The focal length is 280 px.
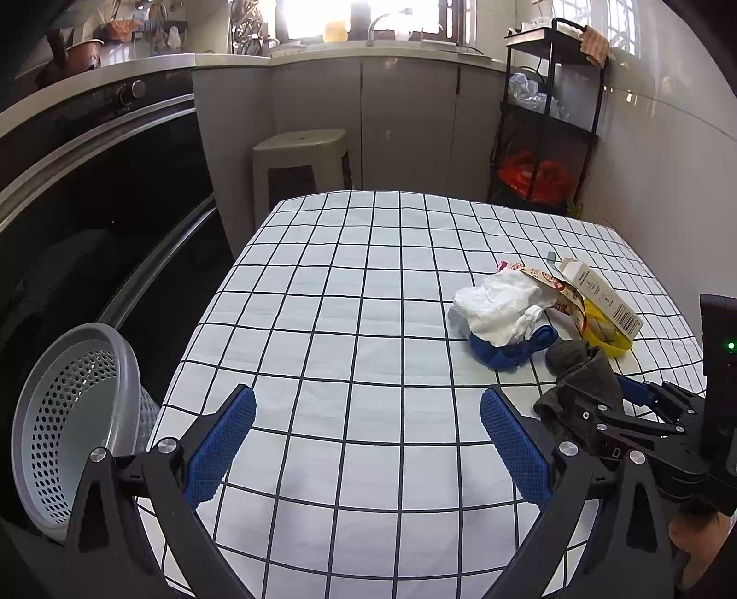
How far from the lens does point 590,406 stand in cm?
14.7

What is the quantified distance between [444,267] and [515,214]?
8.41 inches

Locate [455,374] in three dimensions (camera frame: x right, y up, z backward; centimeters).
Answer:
(6.7, -5.2, -20.7)

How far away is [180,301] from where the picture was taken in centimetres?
55.6

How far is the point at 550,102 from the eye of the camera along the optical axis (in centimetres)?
46.7

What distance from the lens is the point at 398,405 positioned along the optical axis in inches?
7.52

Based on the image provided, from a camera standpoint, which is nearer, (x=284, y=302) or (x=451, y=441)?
(x=451, y=441)

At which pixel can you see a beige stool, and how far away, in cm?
(300,157), 71.1 cm

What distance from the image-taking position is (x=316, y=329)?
9.52 inches

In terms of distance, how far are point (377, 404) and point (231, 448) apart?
12.3 cm

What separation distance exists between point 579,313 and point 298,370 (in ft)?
0.847

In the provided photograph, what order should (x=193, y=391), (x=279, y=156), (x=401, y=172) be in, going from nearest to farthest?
(x=193, y=391)
(x=279, y=156)
(x=401, y=172)

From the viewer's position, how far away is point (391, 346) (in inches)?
9.00

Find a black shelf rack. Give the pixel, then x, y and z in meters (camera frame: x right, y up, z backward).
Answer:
(545, 116), at (0.459, 0.497, -0.500)

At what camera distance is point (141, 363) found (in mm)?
426

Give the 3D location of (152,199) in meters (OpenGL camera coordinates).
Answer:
(-0.437, 0.219, -0.413)

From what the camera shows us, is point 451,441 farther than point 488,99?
No

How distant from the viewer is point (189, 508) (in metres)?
0.042

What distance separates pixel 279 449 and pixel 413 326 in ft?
0.489

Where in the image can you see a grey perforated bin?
(69,415)
